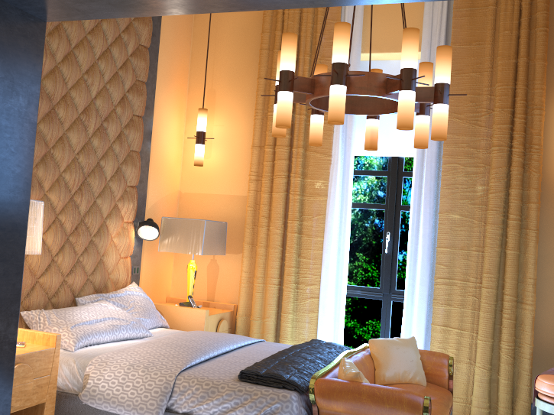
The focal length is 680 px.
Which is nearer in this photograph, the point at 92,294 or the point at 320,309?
the point at 92,294

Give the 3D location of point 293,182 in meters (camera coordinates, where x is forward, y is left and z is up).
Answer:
(5.92, -0.15, 0.22)

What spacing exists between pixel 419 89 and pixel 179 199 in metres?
3.17

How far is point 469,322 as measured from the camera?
5.44m

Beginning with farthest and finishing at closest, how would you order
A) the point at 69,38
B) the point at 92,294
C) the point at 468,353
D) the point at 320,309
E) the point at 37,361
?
the point at 320,309 → the point at 468,353 → the point at 92,294 → the point at 69,38 → the point at 37,361

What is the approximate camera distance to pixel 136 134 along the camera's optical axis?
549 cm

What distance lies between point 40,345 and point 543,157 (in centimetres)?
403

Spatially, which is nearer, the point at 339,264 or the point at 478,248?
the point at 478,248

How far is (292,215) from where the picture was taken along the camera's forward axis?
590 centimetres

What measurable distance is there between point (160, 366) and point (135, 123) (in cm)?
235

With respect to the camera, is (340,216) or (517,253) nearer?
(517,253)

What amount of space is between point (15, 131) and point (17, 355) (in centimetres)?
142

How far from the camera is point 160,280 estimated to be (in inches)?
246

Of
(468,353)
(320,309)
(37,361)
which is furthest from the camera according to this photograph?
(320,309)

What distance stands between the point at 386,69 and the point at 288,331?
2.49 metres

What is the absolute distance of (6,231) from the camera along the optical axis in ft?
8.19

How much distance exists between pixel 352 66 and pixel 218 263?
216 cm

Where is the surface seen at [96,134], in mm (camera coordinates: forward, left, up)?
(5000, 1347, 542)

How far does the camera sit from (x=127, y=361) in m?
3.89

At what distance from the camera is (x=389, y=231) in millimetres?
6057

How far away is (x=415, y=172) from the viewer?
5690mm

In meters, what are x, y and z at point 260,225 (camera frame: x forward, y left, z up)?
(5.96, 0.15, -0.16)

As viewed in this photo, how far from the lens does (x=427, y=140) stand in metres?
4.22
